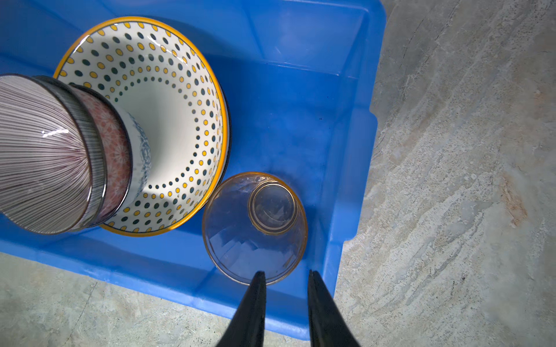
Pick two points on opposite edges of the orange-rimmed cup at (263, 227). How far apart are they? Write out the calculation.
Physical span ≈ 8.3 cm
Endpoints: (202, 228), (307, 227)
Apparent span = √((307 − 202)² + (228 − 227)²) = 105 px
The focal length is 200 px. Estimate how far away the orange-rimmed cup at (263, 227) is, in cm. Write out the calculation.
Depth = focal length × physical span / apparent span = 200 × 8.3 / 105 = 15.8 cm
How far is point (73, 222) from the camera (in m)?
0.15
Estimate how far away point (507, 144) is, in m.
0.22
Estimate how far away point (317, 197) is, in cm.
23.5
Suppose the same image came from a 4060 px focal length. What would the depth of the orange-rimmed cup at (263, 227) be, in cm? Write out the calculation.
Depth = focal length × physical span / apparent span = 4060 × 8.3 / 105 = 320.9 cm
